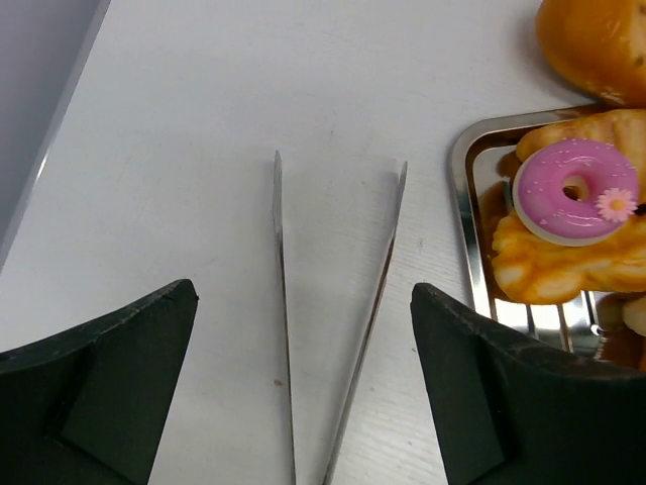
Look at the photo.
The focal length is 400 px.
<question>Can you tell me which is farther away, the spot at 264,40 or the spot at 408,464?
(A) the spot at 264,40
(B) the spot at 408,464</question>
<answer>A</answer>
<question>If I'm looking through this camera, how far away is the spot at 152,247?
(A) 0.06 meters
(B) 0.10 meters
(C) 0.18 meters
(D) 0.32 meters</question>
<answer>D</answer>
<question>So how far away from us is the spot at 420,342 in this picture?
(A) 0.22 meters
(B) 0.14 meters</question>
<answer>B</answer>
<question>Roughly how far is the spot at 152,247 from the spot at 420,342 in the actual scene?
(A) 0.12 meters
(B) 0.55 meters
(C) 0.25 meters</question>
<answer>C</answer>
